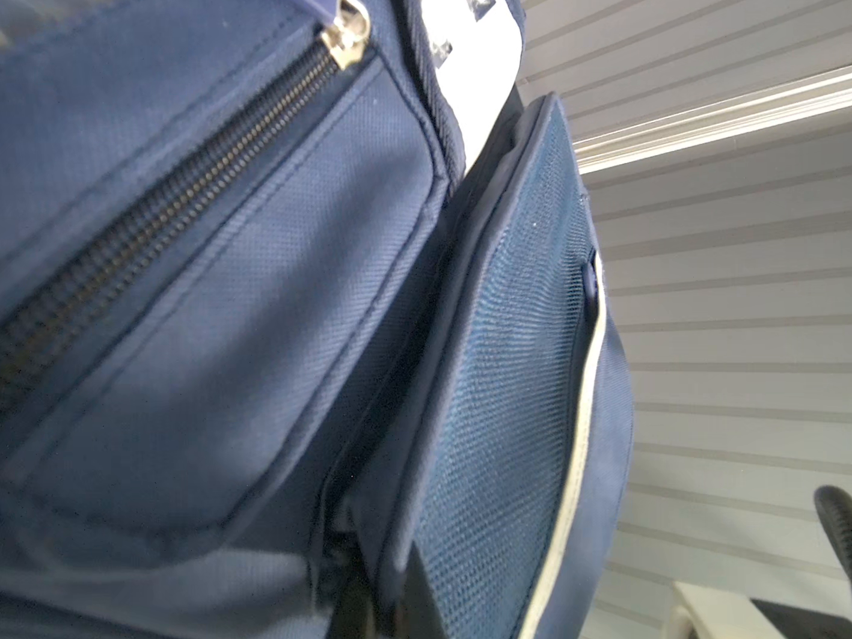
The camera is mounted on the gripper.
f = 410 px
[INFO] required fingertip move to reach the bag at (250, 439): 1.0 inches left, 1.3 inches up, 0.1 inches forward
